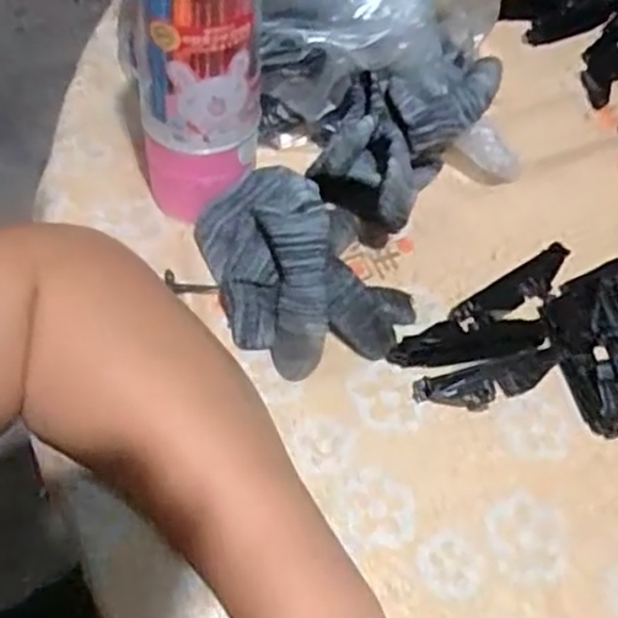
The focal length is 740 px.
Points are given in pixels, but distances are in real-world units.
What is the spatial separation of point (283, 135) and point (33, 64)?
130.1 centimetres

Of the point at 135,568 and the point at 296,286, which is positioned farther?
the point at 296,286

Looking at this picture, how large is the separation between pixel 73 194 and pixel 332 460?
204 mm

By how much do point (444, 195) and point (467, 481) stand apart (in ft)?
0.581

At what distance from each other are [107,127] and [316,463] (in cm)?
23.8

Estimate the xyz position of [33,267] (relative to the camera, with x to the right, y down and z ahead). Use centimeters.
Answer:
(-11.5, -1.8, 30.8)

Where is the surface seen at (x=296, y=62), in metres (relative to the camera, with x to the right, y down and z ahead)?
(-0.006, -0.131, 0.384)

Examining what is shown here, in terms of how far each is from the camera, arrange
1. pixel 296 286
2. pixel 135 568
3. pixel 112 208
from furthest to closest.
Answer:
pixel 112 208, pixel 296 286, pixel 135 568

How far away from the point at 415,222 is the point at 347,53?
0.338 feet

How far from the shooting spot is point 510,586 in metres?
0.320

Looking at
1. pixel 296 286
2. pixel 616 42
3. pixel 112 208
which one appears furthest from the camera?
pixel 616 42

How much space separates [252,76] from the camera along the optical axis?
0.333 meters

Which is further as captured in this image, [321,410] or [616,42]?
[616,42]

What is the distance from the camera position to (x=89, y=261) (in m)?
0.322

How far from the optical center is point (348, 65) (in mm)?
396

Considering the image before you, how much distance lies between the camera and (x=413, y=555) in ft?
1.060

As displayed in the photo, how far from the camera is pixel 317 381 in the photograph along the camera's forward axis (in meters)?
0.365

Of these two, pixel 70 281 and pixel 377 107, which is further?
pixel 377 107

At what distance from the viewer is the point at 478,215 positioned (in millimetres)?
434

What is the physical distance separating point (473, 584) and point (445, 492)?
0.040 m

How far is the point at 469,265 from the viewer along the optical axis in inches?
16.16

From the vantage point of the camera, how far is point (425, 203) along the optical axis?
0.435 meters

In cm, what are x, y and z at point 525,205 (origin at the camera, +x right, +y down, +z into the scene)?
(12.8, -6.2, 43.5)
